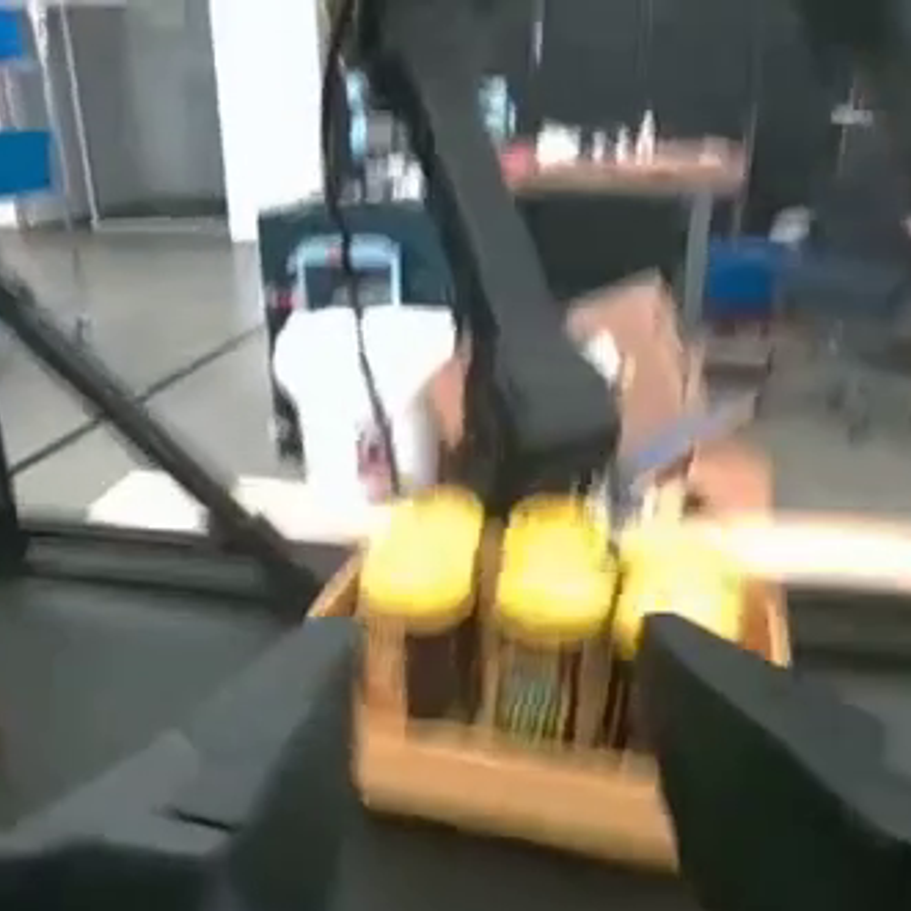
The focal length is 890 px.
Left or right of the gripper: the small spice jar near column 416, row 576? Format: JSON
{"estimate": "left"}
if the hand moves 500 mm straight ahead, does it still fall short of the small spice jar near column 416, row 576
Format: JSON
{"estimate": false}
